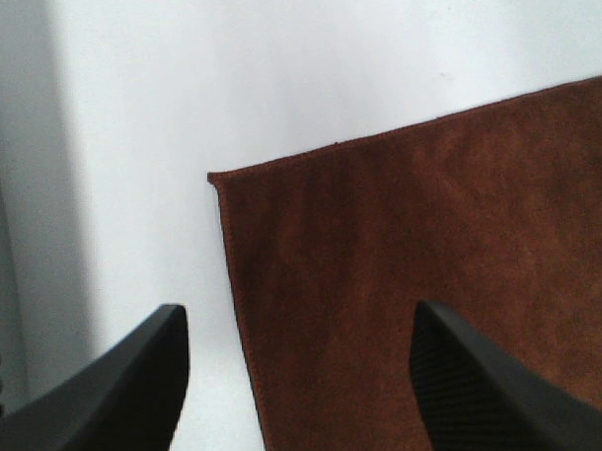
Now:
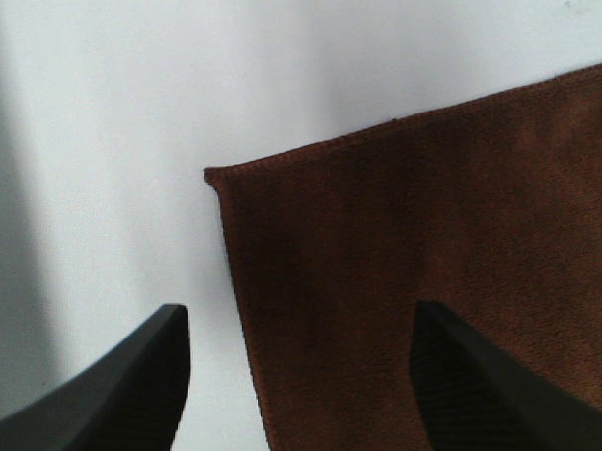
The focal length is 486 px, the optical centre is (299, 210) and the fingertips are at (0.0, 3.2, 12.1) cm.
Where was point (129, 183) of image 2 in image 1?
[151, 185]
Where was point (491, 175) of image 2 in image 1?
[398, 179]
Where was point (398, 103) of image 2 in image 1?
[338, 129]
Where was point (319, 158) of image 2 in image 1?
[287, 167]
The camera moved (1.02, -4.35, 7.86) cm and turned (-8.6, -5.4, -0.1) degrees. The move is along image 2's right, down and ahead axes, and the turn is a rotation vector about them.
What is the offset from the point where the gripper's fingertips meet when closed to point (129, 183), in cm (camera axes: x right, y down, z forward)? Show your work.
Match in image 1: (151, 185)
Lens distortion: small
Corrected for the turn = (151, 185) rotated by (8.6, 5.4, 0.1) degrees = (198, 112)
Disparity in y = 112 - 183 = -71 px
Pixels from centre = 112 - 210 = -98 px
Depth = (focal length · move down - pixels from centre · move ahead) / disparity = (486 · (-4.35) - (-98) · 7.86) / (-71) = (-2114.1 - (-770.28)) / (-71) = -1343.82 / (-71) = 18.9 cm
Right of the camera = (x - centre x) · depth / focal length = (129 - 299) · 18.9 / 486 = -6.6 cm
Down from the camera = (y - centre y) · depth / focal length = (183 - 210) · 18.9 / 486 = -1.0 cm
Offset = (right, down, depth) - fingertips = (-6.6, -1.0, 18.9) - (0.0, 3.2, 12.1) = (-6.6, -4.2, 6.8) cm
Between the fingers? no
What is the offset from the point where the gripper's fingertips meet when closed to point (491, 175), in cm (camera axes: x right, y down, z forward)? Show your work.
Match in image 1: (398, 179)
Lens distortion: small
Corrected for the turn = (398, 179) rotated by (8.6, 5.4, 0.1) degrees = (450, 103)
Disparity in y = 103 - 175 = -72 px
Pixels from centre = 103 - 210 = -107 px
Depth = (focal length · move down - pixels from centre · move ahead) / disparity = (486 · (-4.35) - (-107) · 7.86) / (-72) = (-2114.1 - (-841.02)) / (-72) = -1273.08 / (-72) = 17.7 cm
Right of the camera = (x - centre x) · depth / focal length = (491 - 299) · 17.7 / 486 = 7.0 cm
Down from the camera = (y - centre y) · depth / focal length = (175 - 210) · 17.7 / 486 = -1.3 cm
Offset = (right, down, depth) - fingertips = (7.0, -1.3, 17.7) - (0.0, 3.2, 12.1) = (7.0, -4.5, 5.6) cm
Between the fingers? no
